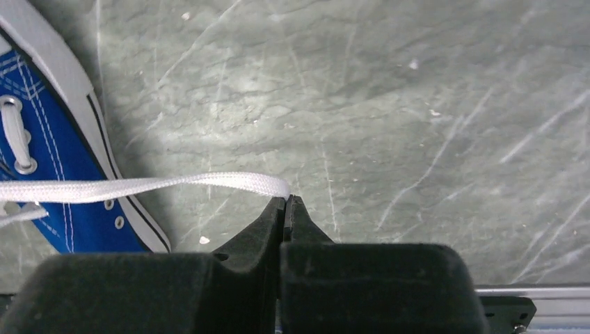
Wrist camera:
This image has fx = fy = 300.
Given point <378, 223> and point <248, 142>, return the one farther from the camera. Point <378, 223>.
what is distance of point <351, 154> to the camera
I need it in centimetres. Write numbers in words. Twenty-one centimetres.
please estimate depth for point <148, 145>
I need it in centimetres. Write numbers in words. Twenty-two centimetres.
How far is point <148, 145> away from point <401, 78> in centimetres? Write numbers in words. Eighteen centimetres.
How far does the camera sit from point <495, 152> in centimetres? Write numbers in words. Twenty-one centimetres.
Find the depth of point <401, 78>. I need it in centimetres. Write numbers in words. Eighteen centimetres.
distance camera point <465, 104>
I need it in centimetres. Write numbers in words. Nineteen centimetres.
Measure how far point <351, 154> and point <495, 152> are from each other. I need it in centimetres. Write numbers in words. Ten centimetres.
